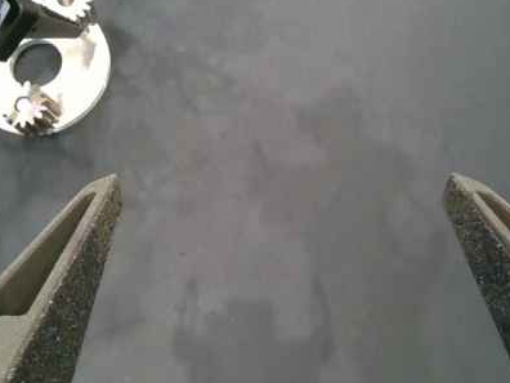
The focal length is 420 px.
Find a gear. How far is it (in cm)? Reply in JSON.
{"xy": [34, 115], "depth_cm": 35.9}
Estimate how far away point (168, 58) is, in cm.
39.9
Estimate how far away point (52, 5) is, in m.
0.347
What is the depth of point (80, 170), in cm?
38.0
